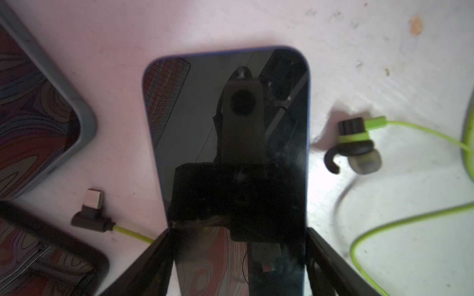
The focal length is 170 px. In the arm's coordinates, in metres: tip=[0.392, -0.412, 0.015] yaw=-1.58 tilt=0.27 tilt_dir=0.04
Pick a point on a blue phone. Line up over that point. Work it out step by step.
Blue phone: at (225, 128)
Going straight down, the gripper lands at: (237, 239)
Error right in the picture ≈ -0.006 m
Error up in the picture ≈ 0.060 m
Picture right, in the arm's axes = (cos(yaw), sin(yaw)) = (cos(-1.58), sin(-1.58)) = (-0.009, -1.000)
Picture up, in the arm's axes = (-sin(yaw), cos(yaw)) = (1.000, -0.009)
Move = error right × picture right + error up × picture up = -0.006 × (-0.009, -1.000) + 0.060 × (1.000, -0.009) = (0.060, 0.005) m
Goal = tip + move = (0.392, -0.412) + (0.060, 0.005) = (0.452, -0.407) m
Length of the move = √(0.060² + 0.005²) = 0.060 m
Lined up before moving (within 0.02 m)? 0.060 ≥ 0.02, so no
